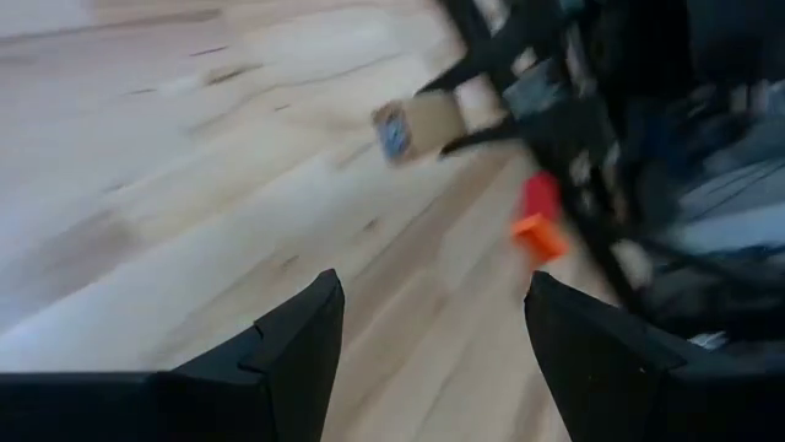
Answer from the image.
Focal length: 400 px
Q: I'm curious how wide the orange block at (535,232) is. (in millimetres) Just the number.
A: 45
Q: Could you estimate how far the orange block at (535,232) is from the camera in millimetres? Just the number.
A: 480
